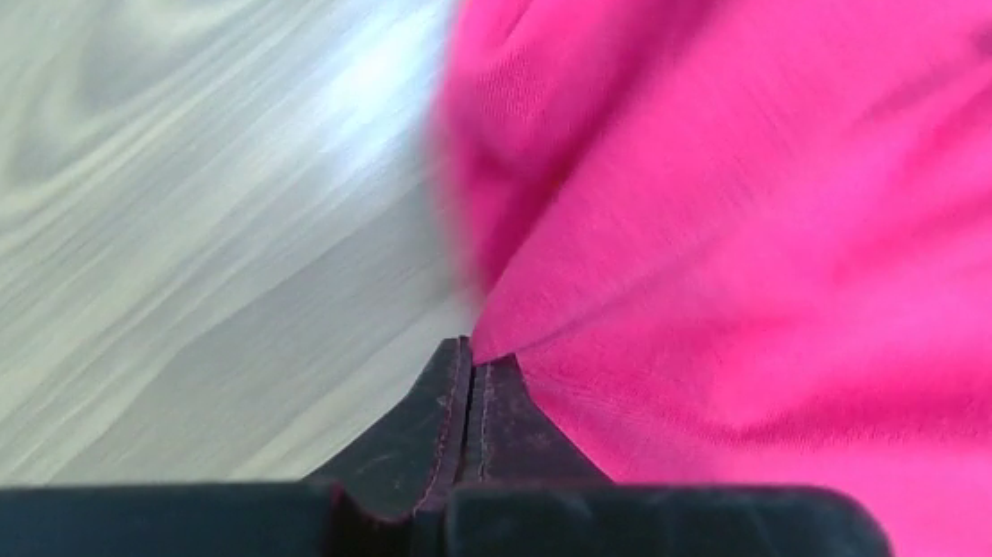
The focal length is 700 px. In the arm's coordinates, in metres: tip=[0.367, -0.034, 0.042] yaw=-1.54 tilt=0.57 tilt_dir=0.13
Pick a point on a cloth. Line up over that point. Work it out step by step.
Cloth: pixel (788, 196)
Going straight down, the gripper lands at: (489, 311)
Gap right in the picture ≈ 0.064 m
Gap up in the picture ≈ 0.032 m
Picture right, in the arm's axes = (cos(yaw), sin(yaw)) = (cos(-1.54), sin(-1.54)) = (0.031, -1.000)
Picture up, in the arm's axes = (-sin(yaw), cos(yaw)) = (1.000, 0.031)
Move = gap right * picture right + gap up * picture up = 0.064 * (0.031, -1.000) + 0.032 * (1.000, 0.031) = (0.034, -0.063) m
Goal = tip + move = (0.367, -0.034) + (0.034, -0.063) = (0.401, -0.097) m
Length of the move = sqrt(0.034^2 + (-0.063)^2) = 0.072 m
Lined up to begin with (within 0.02 m)? 0.072 >= 0.02, so no
